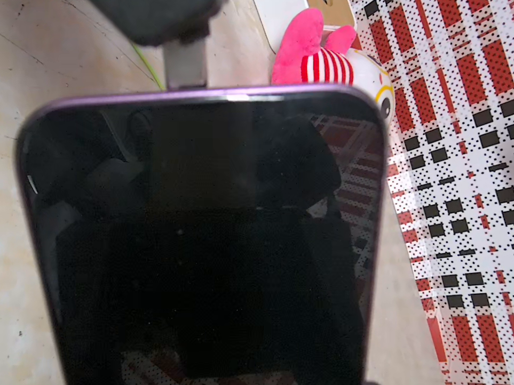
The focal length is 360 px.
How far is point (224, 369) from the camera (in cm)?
8.4
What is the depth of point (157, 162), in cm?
7.5
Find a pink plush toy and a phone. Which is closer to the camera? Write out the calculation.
Pink plush toy: at (306, 64), depth ≈ 37.6 cm
Phone: at (203, 200), depth ≈ 7.6 cm
Compare the depths: 7.6 < 37.6
Closer: phone
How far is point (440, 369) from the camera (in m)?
0.581
